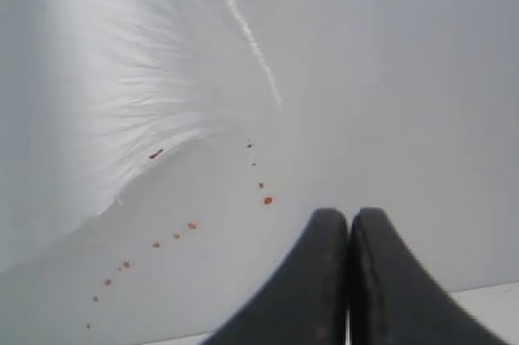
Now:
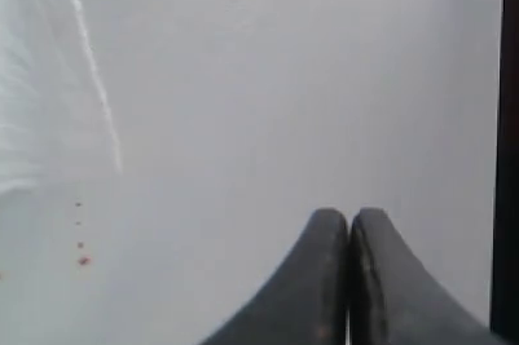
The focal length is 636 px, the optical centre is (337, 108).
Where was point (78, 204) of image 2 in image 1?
[249, 145]
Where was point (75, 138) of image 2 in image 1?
[231, 79]
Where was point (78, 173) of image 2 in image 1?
[242, 114]
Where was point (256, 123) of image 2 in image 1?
[413, 26]
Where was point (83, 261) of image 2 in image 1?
[267, 201]
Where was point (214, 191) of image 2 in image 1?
[381, 109]
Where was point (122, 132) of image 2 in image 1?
[275, 64]
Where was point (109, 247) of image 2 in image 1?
[288, 183]
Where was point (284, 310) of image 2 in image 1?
on the gripper
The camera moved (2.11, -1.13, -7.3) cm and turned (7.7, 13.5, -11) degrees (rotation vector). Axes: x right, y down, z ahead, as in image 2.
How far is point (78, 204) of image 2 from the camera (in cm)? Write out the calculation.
Match in image 1: (249, 145)
Lens distortion: small
Corrected for the turn = (249, 145) rotated by (-7.7, -13.5, 11) degrees = (71, 203)
Shift in x = 71 − 78 = -7 px, too small to triangulate
Estimated depth ≈ 68.2 cm
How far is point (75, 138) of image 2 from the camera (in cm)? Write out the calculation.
Match in image 1: (231, 79)
Lens distortion: small
Corrected for the turn = (231, 79) rotated by (-7.7, -13.5, 11) degrees = (68, 129)
Shift in y = 129 − 138 = -9 px, too small to triangulate
Estimated depth ≈ 66.5 cm
